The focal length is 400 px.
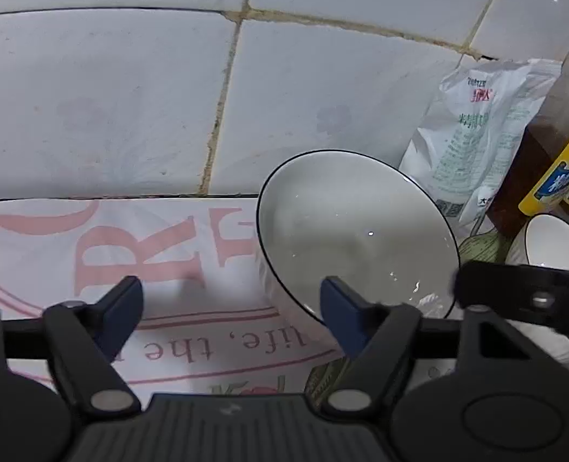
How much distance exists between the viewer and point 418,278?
226 mm

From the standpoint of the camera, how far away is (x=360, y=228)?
0.25 meters

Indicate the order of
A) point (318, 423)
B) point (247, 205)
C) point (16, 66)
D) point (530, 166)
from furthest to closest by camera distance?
point (530, 166) → point (247, 205) → point (16, 66) → point (318, 423)

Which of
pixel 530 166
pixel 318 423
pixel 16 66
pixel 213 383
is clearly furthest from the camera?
pixel 530 166

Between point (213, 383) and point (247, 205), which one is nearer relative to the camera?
point (213, 383)

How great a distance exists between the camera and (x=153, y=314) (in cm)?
20.7

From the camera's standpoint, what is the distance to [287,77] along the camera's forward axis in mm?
210

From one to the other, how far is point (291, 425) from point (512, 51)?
283 mm

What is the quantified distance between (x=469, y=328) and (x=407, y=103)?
7.72 inches

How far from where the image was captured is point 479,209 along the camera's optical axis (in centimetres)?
28.5

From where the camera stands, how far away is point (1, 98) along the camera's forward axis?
0.16 meters

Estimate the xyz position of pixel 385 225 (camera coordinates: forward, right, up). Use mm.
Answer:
(244, 62, 3)

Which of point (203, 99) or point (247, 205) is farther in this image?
point (247, 205)

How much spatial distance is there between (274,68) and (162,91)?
0.198 feet

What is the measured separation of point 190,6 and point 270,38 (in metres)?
0.04

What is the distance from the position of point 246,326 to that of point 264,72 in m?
0.14

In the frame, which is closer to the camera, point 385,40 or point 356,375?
point 356,375

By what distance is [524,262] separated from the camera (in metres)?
0.24

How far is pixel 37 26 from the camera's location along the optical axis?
5.50 inches

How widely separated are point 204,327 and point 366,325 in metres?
0.12

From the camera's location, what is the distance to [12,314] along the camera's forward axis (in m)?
0.18

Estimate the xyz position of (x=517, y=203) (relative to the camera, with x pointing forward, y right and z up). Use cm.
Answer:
(31.4, 20.6, 1.9)

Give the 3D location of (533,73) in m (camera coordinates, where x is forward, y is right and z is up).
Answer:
(0.219, 0.170, 0.097)
